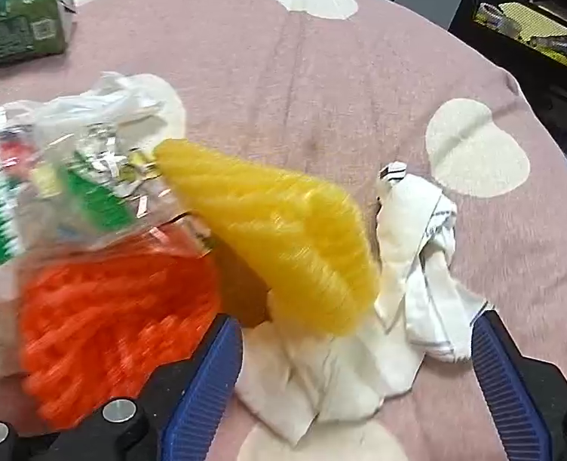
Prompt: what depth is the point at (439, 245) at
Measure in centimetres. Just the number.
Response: 18.8

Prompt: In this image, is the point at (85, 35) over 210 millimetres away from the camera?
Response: yes

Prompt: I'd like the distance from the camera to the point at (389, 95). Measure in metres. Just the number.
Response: 0.254

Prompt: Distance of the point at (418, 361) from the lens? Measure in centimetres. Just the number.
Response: 18.7

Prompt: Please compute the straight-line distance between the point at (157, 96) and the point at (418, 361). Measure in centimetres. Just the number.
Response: 18.6

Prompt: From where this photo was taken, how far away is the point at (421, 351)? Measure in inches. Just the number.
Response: 7.4

